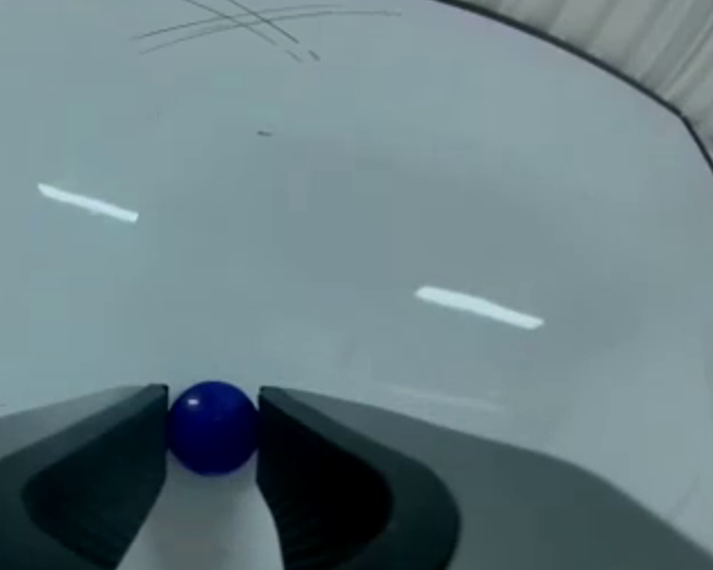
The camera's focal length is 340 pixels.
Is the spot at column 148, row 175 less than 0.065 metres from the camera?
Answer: no
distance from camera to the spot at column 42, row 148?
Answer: around 0.111 metres
